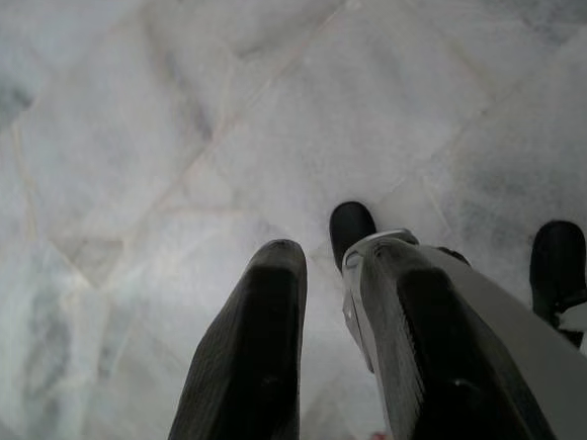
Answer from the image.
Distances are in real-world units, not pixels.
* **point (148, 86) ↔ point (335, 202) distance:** 37.7cm
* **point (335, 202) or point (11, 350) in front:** point (335, 202)
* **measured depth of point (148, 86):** 71.1cm
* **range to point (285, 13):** 66.6cm
